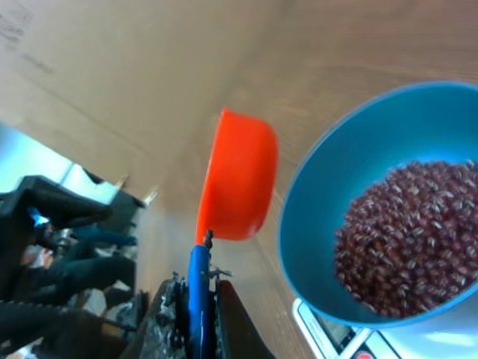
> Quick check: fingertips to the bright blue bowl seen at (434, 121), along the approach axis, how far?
15.7 cm.
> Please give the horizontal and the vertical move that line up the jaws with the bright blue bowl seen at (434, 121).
16.3 cm to the right and 1.2 cm up.
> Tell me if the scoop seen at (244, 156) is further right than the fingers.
Yes.
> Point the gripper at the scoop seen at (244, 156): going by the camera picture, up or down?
Up.
